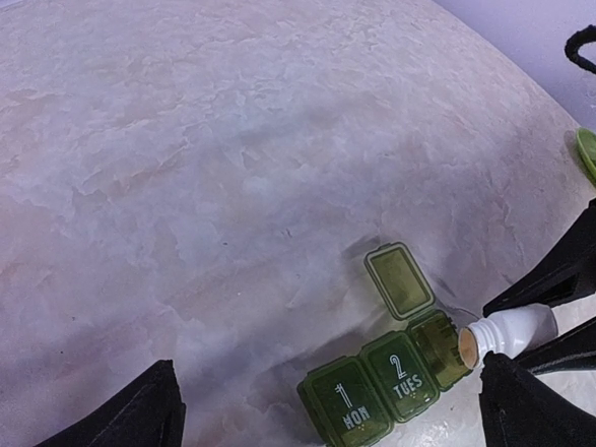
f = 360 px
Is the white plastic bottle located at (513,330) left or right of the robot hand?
Right
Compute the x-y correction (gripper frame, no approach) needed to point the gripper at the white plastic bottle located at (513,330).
3.4 inches to the right; 1.2 inches down
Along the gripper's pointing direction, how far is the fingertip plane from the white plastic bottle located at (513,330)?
About 1.6 inches
